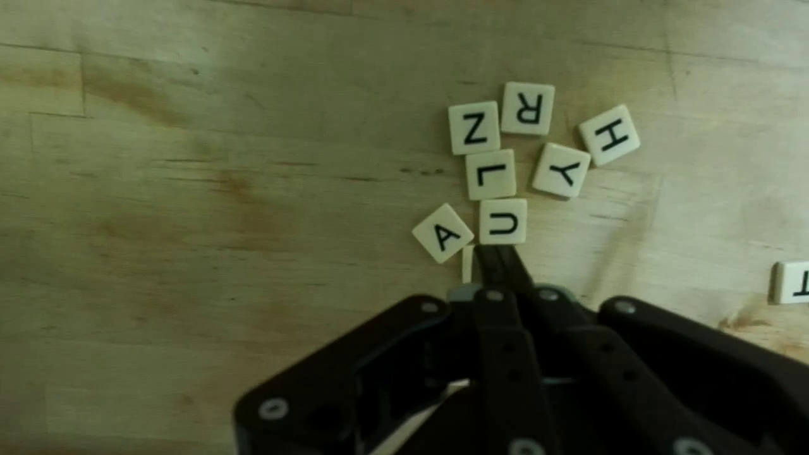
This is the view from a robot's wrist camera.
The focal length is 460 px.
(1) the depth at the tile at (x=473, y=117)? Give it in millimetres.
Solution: It's 177 millimetres away.
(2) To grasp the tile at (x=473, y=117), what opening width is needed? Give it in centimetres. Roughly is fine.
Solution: My estimate is 2 centimetres.
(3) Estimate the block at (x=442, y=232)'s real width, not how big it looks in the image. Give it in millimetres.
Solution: I'd say 19 millimetres.
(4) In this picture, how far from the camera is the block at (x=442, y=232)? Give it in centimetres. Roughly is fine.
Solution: 19 centimetres or so.
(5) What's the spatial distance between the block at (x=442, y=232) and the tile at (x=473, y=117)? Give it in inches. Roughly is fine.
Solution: Approximately 2 inches.
